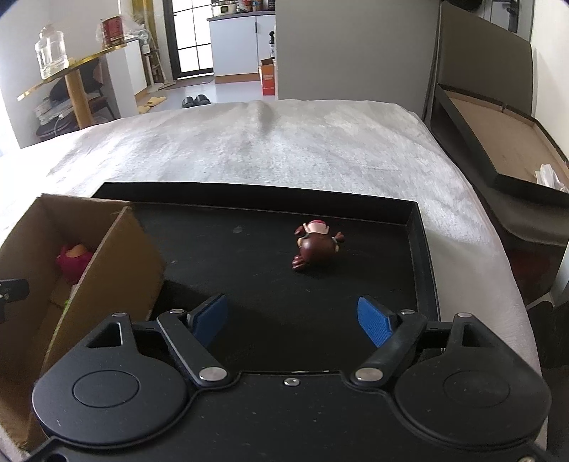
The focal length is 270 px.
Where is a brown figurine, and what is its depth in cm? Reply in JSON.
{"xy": [317, 246], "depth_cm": 23.1}
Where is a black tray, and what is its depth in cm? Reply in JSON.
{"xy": [228, 239], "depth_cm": 27.0}
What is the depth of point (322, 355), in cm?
19.0
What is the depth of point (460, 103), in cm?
49.8
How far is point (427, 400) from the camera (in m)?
0.044
